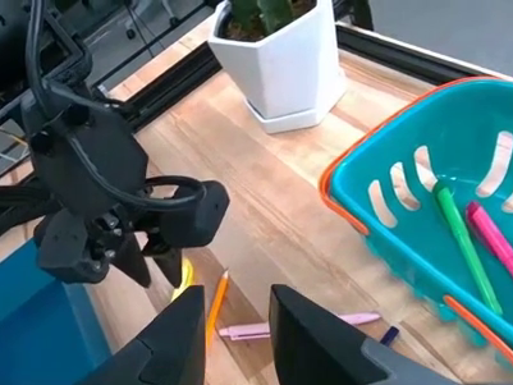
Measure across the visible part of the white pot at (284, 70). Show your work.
True size: about 13.2 cm
Edges: (226, 70), (338, 53)
Apparent size = sqrt((338 - 226)^2 + (70 - 53)^2) = 113 px
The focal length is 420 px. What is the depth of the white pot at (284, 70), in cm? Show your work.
Distance from the camera = focal length * true size / apparent size = 420 * 13.2 / 113 = 49.1 cm
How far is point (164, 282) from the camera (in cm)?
48.0
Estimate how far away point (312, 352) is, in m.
0.075
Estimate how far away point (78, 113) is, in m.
0.248
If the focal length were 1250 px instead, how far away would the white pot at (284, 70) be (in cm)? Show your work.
Distance from the camera = focal length * true size / apparent size = 1250 * 13.2 / 113 = 146.0 cm
